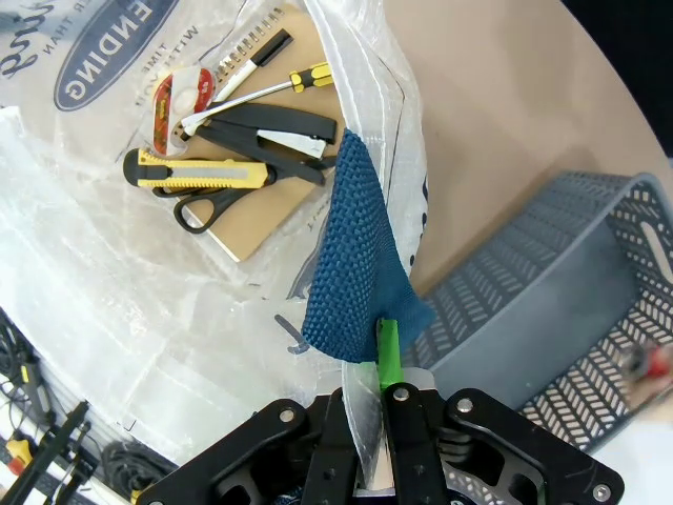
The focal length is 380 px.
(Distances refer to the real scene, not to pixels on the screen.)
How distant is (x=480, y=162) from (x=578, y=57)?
16.9 cm

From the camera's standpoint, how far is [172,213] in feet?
1.194

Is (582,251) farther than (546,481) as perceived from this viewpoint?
Yes

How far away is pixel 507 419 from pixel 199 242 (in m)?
0.333

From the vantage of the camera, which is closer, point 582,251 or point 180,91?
point 180,91

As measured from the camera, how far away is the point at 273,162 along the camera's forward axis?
31.0 cm

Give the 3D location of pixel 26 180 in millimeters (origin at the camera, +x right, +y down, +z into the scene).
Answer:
(-394, -102, 358)

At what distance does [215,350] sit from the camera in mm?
417

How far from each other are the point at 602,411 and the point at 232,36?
1.753ft

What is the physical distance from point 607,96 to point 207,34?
0.419 metres

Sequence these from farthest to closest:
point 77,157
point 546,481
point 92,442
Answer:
point 92,442 > point 77,157 > point 546,481

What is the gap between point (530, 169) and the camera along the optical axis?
34.0 centimetres

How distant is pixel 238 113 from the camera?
292mm

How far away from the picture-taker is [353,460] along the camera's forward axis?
81 mm

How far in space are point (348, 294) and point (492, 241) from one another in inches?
11.60

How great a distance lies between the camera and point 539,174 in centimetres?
34.1

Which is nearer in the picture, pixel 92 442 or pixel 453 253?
pixel 453 253

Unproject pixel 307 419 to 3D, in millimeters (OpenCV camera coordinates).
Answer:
(-8, 43, 97)

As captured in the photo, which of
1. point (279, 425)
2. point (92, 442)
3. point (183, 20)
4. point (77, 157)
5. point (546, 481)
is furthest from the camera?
point (92, 442)

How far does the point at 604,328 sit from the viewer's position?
385 mm

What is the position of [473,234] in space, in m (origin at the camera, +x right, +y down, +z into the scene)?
(0.136, -0.027, 0.364)

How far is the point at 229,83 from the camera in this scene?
0.979 feet

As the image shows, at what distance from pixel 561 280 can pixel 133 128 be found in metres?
0.491
